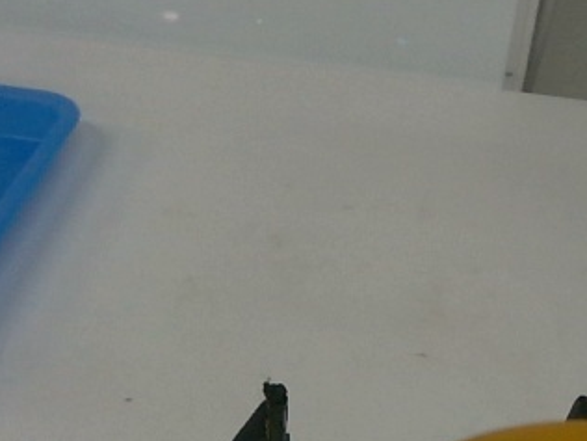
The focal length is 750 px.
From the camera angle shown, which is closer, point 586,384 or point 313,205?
point 586,384

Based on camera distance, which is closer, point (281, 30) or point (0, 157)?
point (0, 157)

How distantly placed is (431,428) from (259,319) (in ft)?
0.39

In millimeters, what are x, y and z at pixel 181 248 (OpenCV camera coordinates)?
(-70, 19, 482)

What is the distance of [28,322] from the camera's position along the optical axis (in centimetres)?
42.4

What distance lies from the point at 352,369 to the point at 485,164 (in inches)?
9.64

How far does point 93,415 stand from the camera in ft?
1.24

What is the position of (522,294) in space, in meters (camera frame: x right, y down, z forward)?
(0.148, 0.048, 0.467)

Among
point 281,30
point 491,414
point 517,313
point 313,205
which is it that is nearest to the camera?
point 491,414

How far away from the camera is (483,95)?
2.198 ft

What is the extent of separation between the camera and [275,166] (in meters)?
0.56

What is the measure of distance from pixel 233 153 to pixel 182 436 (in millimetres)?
253

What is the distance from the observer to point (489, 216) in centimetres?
53.0

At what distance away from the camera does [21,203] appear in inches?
17.99

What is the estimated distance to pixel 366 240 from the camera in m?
0.50

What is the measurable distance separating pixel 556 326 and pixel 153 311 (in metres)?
0.24

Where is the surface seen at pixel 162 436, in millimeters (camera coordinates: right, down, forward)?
(-64, 108, 371)

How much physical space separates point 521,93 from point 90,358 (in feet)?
1.50

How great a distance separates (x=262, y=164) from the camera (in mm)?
562

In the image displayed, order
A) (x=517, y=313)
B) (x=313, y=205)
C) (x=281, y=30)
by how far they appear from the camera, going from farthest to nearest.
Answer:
(x=281, y=30) → (x=313, y=205) → (x=517, y=313)

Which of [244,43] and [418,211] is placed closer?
[418,211]

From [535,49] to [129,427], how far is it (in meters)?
0.51

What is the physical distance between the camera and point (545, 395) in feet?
1.32
